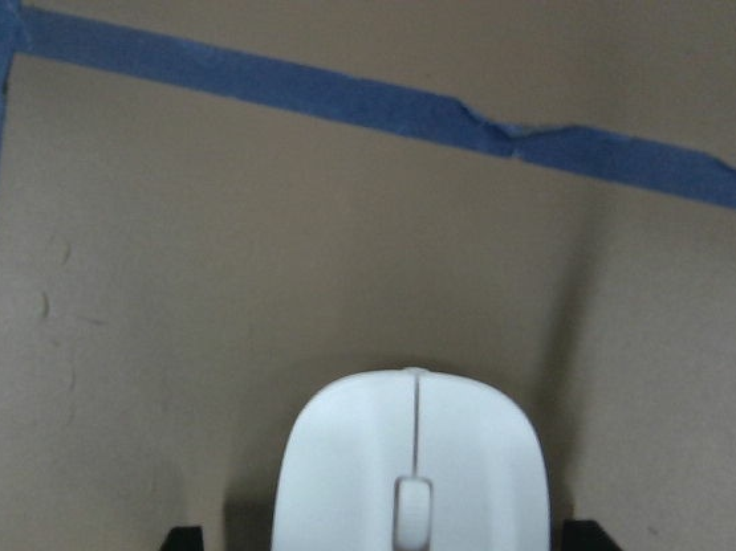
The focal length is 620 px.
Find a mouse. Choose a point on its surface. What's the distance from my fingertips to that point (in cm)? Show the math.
Where the fingertips would meet: at (379, 539), depth ≈ 16.0 cm
Mouse: at (413, 513), depth ≈ 12.7 cm
Ahead = object depth − fingertip depth = 12.7 − 16.0 = -3.3 cm
Right of the fingertips ≈ 0.4 cm
Down from the fingertips ≈ -1.7 cm
Straight-line distance = √(ahead² + right² + down²) = √((-3.3)² + 0.4² + (-1.7)²) = 3.7 cm
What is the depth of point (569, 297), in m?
0.14
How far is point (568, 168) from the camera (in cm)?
13.3
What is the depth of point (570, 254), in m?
0.14
